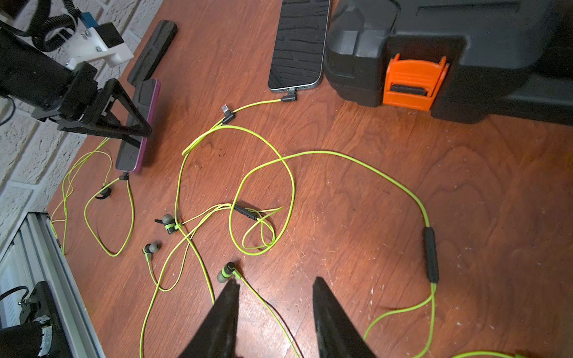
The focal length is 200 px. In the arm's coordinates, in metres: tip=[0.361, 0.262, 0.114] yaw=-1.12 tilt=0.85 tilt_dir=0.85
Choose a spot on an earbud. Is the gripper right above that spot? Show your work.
Earbud: at (224, 272)
Going straight down, the gripper lands at: (322, 268)
Gap right in the image ~ -0.097 m
Gap up in the image ~ -0.008 m
Image right, in the arm's axes = (cos(yaw), sin(yaw)) = (cos(-1.12), sin(-1.12)) = (0.436, -0.900)
Image up, in the arm's axes = (-sin(yaw), cos(yaw)) = (0.900, 0.436)
Move = gap right * image right + gap up * image up = -0.097 * (0.436, -0.900) + (-0.008) * (0.900, 0.436) = (-0.049, 0.084) m
New position = tip + move = (0.361, 0.262) + (-0.049, 0.084) = (0.312, 0.346) m
Distance to move = sqrt((-0.049)**2 + 0.084**2) = 0.097 m
Lined up (within 0.02 m)? 0.097 >= 0.02, so no
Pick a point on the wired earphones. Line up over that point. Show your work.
Wired earphones: at (431, 254)
Going straight down, the gripper lands at: (322, 268)
Gap right in the image ~ 0.083 m
Gap up in the image ~ 0.013 m
Image right, in the arm's axes = (cos(yaw), sin(yaw)) = (cos(-1.12), sin(-1.12)) = (0.436, -0.900)
Image up, in the arm's axes = (-sin(yaw), cos(yaw)) = (0.900, 0.436)
Move = gap right * image right + gap up * image up = 0.083 * (0.436, -0.900) + 0.013 * (0.900, 0.436) = (0.048, -0.069) m
New position = tip + move = (0.361, 0.262) + (0.048, -0.069) = (0.409, 0.193) m
Distance to move = sqrt(0.048**2 + (-0.069)**2) = 0.084 m
Lined up already (within 0.02 m)? 0.084 >= 0.02, so no
